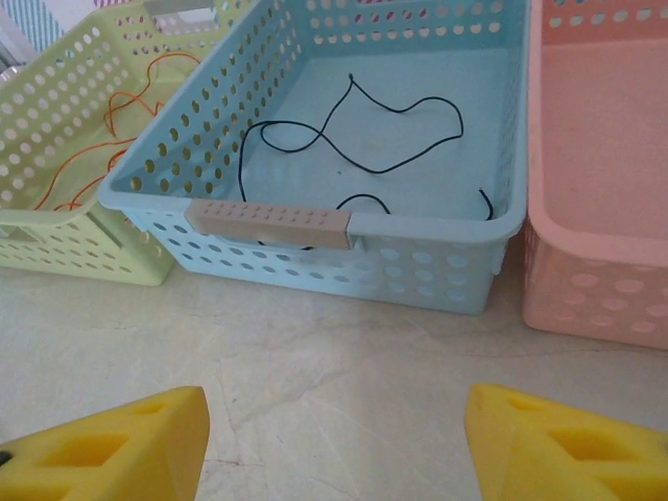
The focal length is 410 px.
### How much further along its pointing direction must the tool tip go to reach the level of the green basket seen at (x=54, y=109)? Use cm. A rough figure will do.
34 centimeters

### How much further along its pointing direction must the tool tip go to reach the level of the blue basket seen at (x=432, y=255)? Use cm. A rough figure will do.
8 centimeters

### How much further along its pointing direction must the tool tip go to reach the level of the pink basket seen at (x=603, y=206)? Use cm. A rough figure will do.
16 centimeters

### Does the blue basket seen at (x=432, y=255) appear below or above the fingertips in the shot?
Above

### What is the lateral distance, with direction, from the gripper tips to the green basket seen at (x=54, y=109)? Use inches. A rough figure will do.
11 inches left

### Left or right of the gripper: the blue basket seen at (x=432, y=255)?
Right

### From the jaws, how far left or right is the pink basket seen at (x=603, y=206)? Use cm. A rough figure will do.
16 centimeters right

